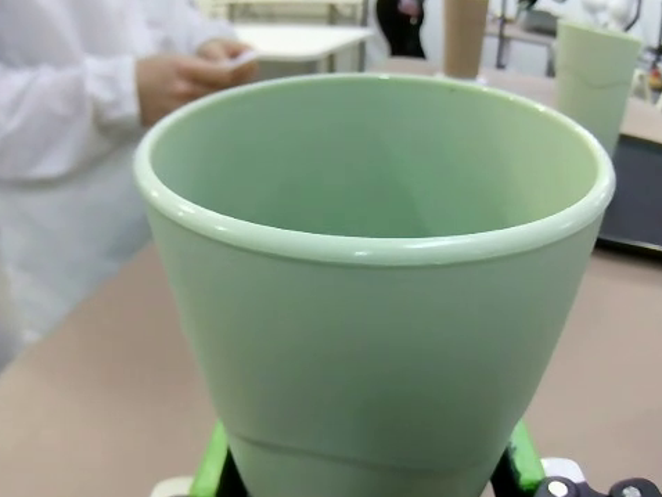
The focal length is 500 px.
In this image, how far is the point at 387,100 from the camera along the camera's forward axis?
0.114 metres

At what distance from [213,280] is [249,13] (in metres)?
3.517

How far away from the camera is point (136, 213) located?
56.4 centimetres

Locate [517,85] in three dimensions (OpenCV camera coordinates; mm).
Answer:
(372, -328, 925)

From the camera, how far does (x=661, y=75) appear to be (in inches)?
66.55

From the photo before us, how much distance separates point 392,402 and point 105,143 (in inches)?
19.40

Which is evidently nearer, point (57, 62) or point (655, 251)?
point (655, 251)

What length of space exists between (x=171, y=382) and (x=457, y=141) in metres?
0.187

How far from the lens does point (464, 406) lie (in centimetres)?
7.0

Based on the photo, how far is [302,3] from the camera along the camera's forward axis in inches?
115.49

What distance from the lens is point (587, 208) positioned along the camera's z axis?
62 millimetres

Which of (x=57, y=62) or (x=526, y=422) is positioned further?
(x=57, y=62)

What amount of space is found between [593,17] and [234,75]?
1990mm

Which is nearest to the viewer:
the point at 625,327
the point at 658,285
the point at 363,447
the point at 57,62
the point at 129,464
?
the point at 363,447

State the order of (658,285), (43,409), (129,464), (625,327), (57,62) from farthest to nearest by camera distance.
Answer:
1. (57,62)
2. (658,285)
3. (625,327)
4. (43,409)
5. (129,464)

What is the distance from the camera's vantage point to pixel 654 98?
1.558 m

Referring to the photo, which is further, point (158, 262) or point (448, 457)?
point (158, 262)

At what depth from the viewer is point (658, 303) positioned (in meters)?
0.306

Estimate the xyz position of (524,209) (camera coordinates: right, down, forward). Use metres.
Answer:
(0.042, -0.009, 0.103)

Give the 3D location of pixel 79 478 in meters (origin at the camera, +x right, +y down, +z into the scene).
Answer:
(-0.107, 0.098, 0.180)

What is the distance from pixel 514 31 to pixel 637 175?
145.1 cm

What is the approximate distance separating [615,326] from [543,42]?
5.546 feet

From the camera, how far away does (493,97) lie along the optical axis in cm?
10.4
